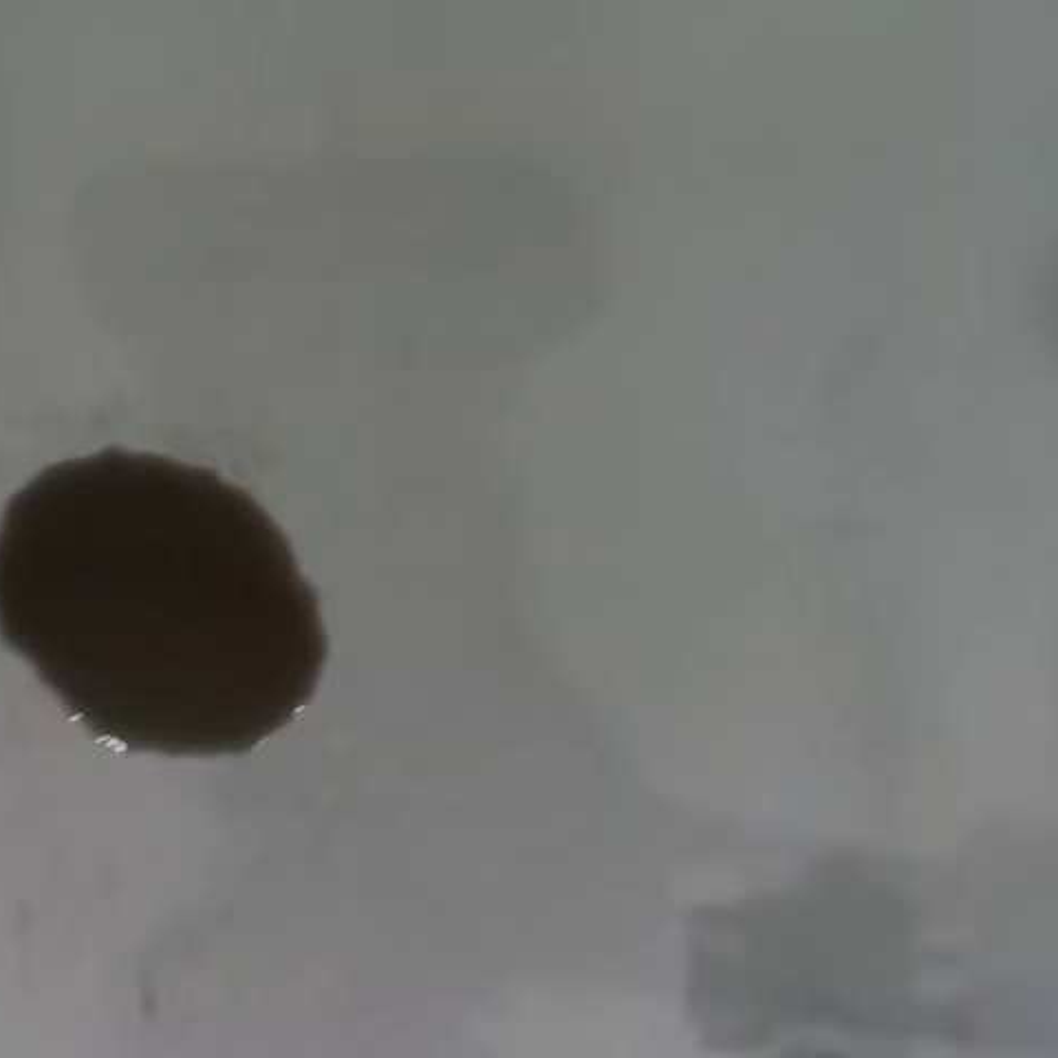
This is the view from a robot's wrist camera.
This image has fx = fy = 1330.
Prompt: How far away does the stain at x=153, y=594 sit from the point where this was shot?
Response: 29.2 cm

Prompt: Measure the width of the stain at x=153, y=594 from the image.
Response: 7.9 cm

